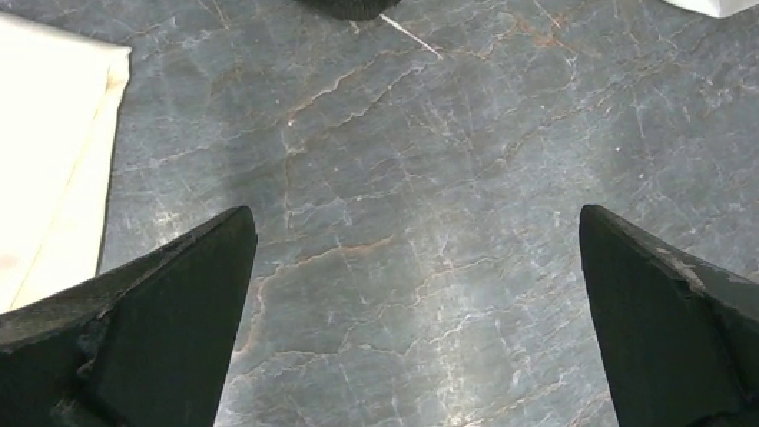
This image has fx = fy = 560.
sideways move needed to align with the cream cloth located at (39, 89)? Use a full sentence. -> The arm's lateral step to align the jaws with the cream cloth located at (39, 89) is 19.3 cm left.
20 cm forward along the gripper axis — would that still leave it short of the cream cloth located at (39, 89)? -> nope
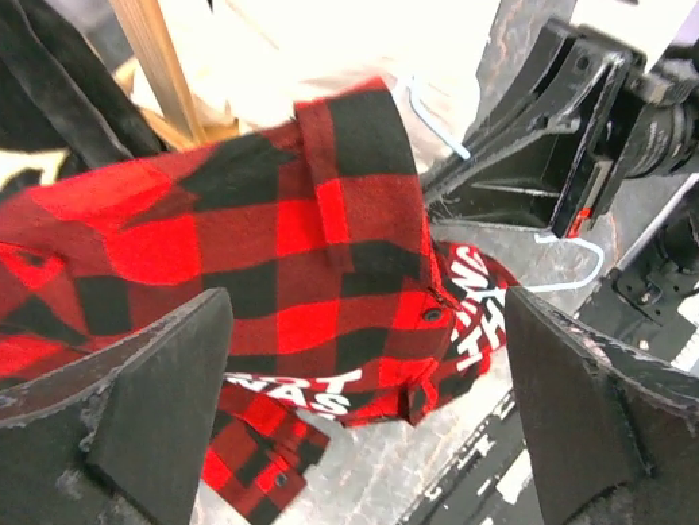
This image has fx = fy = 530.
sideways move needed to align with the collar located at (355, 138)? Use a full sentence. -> The arm's lateral step to align the jaws with the collar is 0.5 cm left.
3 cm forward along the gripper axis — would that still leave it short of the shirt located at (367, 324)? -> yep
